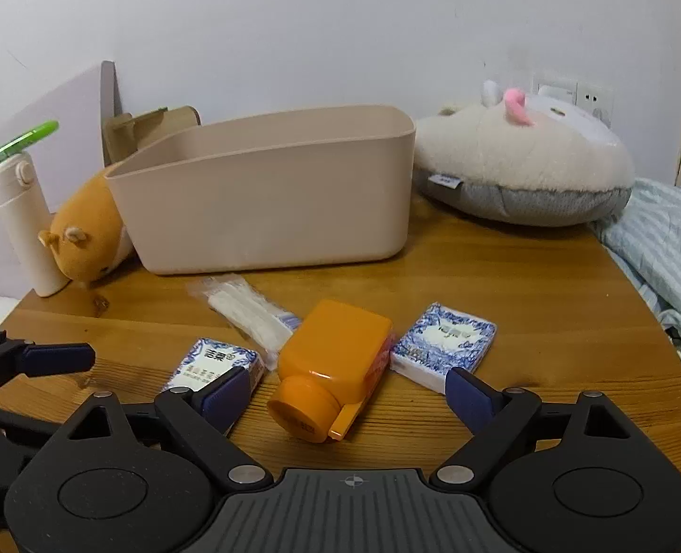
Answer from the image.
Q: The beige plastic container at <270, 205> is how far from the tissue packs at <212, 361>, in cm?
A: 13.0 cm
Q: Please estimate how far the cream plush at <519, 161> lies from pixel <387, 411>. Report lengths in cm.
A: 24.7 cm
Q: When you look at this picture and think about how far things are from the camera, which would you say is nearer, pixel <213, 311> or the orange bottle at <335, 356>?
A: the orange bottle at <335, 356>
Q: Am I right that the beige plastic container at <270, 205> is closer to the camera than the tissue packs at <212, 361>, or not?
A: no
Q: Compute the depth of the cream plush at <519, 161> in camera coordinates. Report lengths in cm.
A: 28.2 cm
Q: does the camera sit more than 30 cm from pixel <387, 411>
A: no
